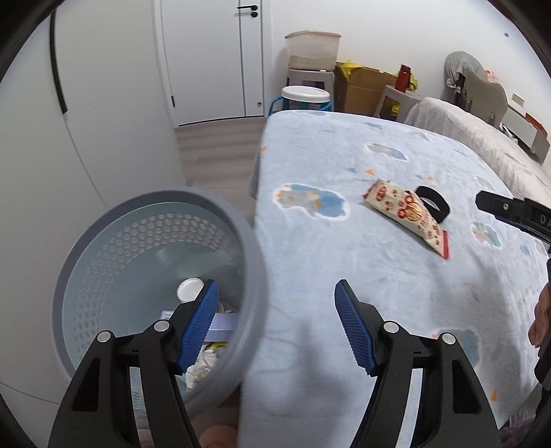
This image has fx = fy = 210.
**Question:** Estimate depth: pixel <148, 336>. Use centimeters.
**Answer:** About 6.4 cm from the camera.

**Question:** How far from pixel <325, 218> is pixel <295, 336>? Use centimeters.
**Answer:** My estimate is 13.0 cm.

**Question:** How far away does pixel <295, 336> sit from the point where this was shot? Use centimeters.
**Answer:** Roughly 14.8 cm from the viewpoint.

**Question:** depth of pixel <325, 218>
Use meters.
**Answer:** I'd say 0.228 m.

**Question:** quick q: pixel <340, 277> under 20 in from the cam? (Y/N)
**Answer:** Y

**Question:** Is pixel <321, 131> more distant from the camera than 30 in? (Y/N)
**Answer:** N

